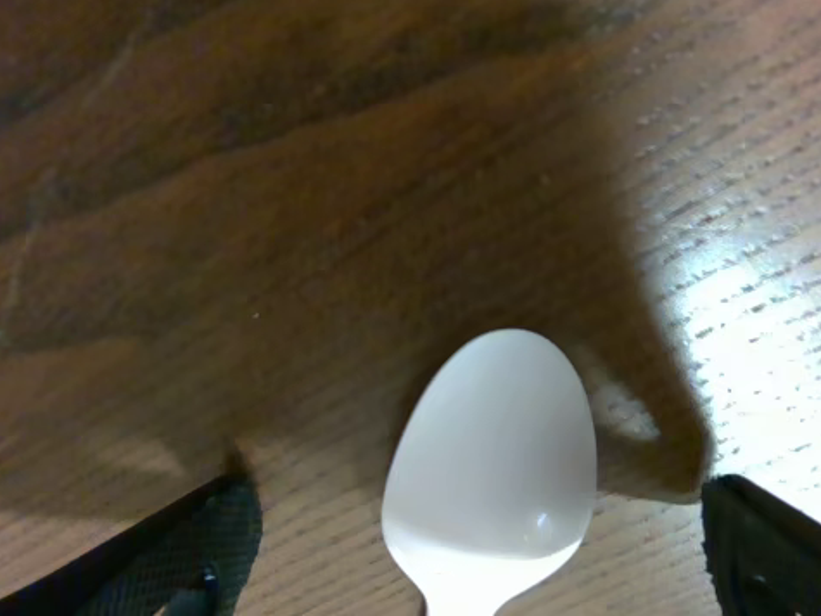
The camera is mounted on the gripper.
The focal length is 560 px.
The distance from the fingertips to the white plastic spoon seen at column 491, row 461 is 1.2 cm.
